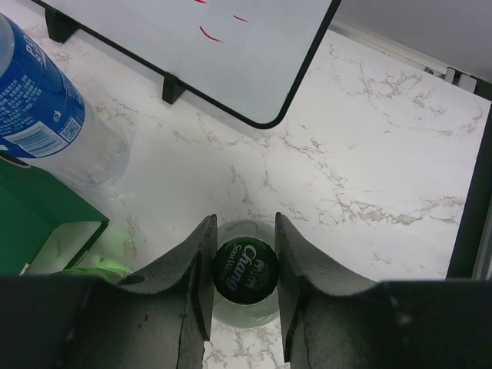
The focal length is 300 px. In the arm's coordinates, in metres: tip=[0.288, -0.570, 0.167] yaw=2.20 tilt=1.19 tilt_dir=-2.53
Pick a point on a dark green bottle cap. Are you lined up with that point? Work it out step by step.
Dark green bottle cap: pixel (244, 269)
Spot straight below the gripper: (239, 252)
Gap right in the image ~ -0.002 m
Gap up in the image ~ -0.023 m
Image right, in the arm's axes = (cos(yaw), sin(yaw)) = (cos(2.20), sin(2.20)) = (-0.589, 0.808)
Image up, in the arm's axes = (-sin(yaw), cos(yaw)) = (-0.808, -0.589)
Move = gap right * image right + gap up * image up = -0.002 * (-0.589, 0.808) + (-0.023) * (-0.808, -0.589) = (0.020, 0.012) m
Target = tip + move = (0.288, -0.570) + (0.020, 0.012) = (0.308, -0.558) m
Distance to move = sqrt(0.020**2 + 0.012**2) = 0.023 m
Lined up (within 0.02 m)? 0.023 >= 0.02, so no
